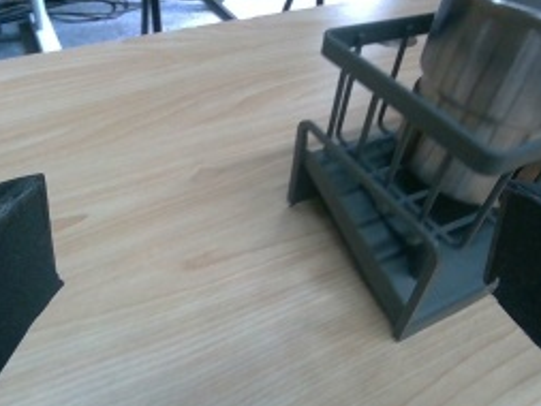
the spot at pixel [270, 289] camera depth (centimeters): 22.4
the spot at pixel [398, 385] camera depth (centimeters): 19.9
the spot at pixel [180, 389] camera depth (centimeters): 18.5
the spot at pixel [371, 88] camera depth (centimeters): 17.7
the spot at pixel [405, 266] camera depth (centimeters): 21.6
